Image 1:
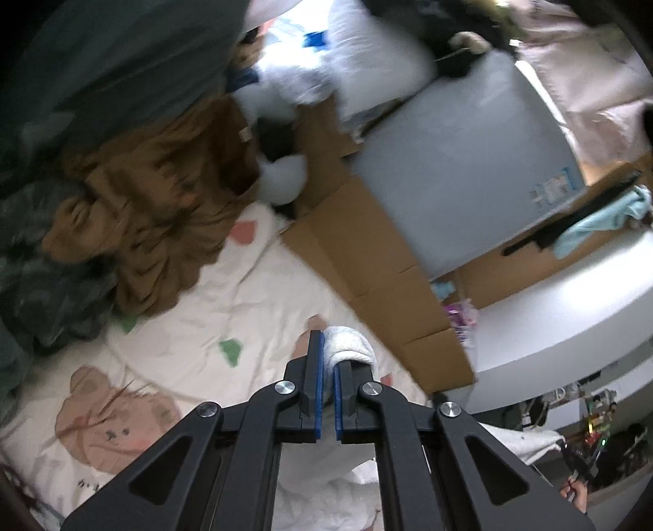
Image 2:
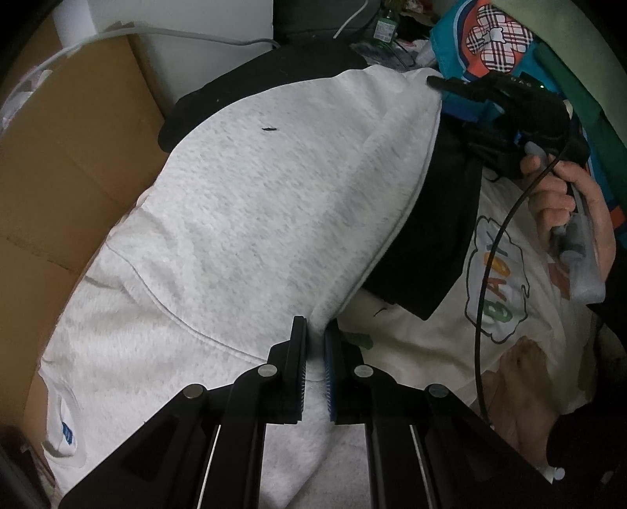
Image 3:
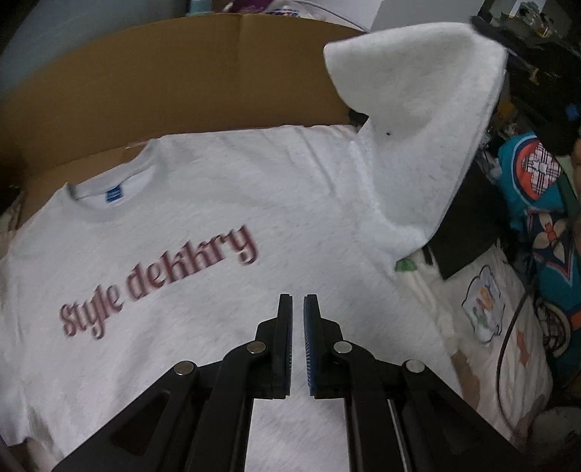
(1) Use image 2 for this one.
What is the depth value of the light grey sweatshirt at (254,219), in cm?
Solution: 18.4
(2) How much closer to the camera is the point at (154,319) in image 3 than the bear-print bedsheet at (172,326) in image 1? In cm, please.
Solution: 13.3
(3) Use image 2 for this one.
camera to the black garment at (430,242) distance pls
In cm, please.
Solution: 19.1
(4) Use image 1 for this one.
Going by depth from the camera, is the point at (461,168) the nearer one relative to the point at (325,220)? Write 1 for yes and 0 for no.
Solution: 1
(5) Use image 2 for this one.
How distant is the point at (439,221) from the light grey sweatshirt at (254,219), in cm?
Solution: 16.0
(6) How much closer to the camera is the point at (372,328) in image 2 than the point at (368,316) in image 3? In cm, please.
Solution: 6.7
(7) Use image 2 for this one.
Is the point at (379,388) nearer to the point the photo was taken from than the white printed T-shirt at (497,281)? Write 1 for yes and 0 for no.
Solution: 1
